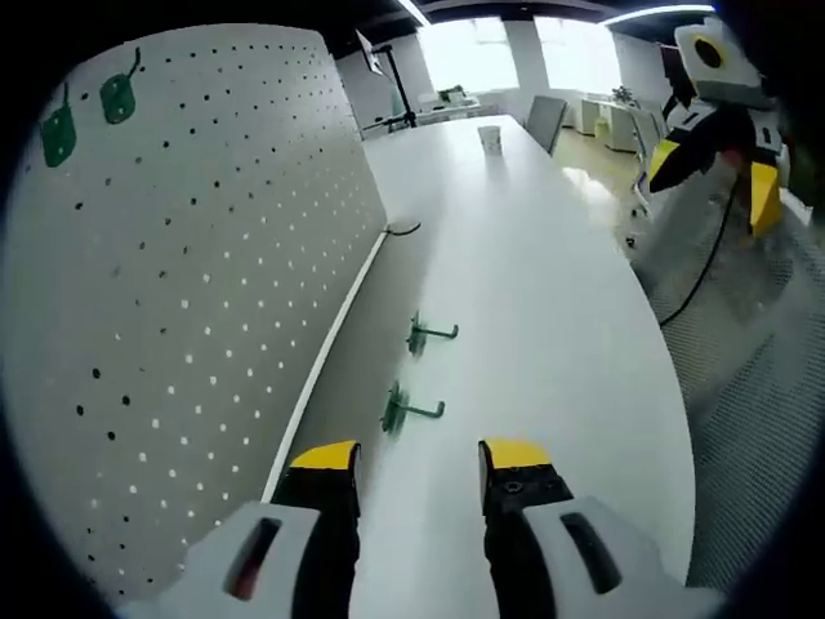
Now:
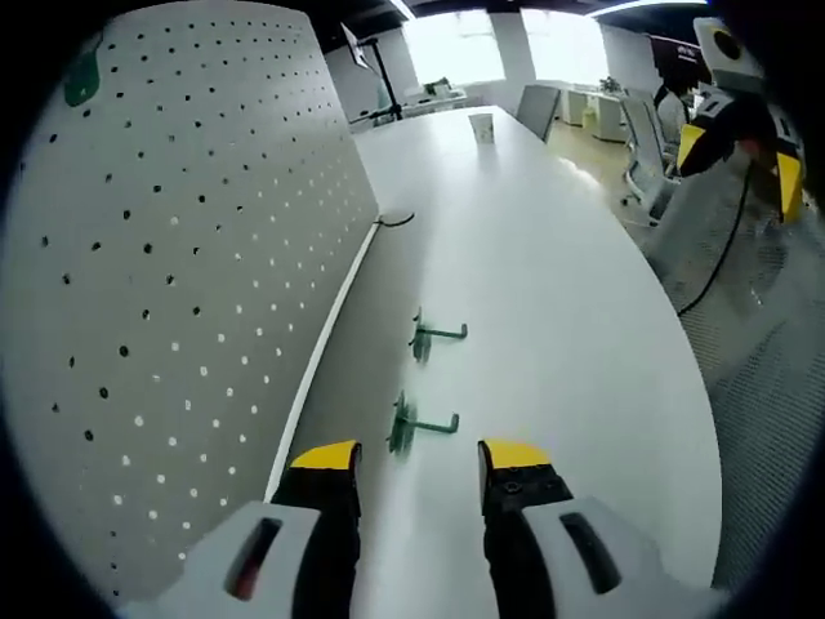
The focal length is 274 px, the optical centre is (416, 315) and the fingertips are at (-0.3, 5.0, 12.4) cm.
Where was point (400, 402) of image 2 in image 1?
[394, 389]
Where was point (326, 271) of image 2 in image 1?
[336, 277]
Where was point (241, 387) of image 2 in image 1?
[247, 394]
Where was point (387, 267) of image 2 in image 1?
[392, 273]
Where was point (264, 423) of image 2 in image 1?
[267, 427]
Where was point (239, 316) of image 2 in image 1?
[245, 332]
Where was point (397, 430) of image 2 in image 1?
[390, 412]
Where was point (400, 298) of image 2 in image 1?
[402, 301]
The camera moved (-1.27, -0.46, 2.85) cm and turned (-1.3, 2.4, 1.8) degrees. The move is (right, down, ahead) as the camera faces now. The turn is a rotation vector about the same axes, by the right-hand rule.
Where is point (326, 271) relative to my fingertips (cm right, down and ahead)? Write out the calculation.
Same point in image 1: (336, 277)
Lens distortion: small
Without the rotation = (336, 277) rotated by (1.3, -2.4, -1.8) degrees = (322, 273)
Parallax in x = 322 - 326 = -4 px, too small to triangulate
Estimated depth: about 27.0 cm
Right of the camera: about -9.3 cm
Down from the camera: about -4.5 cm
From the fingertips = (right, down, depth) - fingertips = (-9.3, -4.5, 27.0) - (-0.3, 5.0, 12.4) = (-9.0, -9.5, 14.6) cm
Would the fingertips close on that exact spot? no
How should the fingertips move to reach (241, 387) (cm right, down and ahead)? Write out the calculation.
Same point in image 1: (247, 394)
Lens distortion: too large to triangulate
Estimated depth: about 15.6 cm
Right of the camera: about -12.1 cm
Down from the camera: about 5.0 cm
From the fingertips = (right, down, depth) - fingertips = (-12.1, 5.0, 15.6) - (-0.3, 5.0, 12.4) = (-11.8, 0.0, 3.2) cm
Would the fingertips close on that exact spot? no
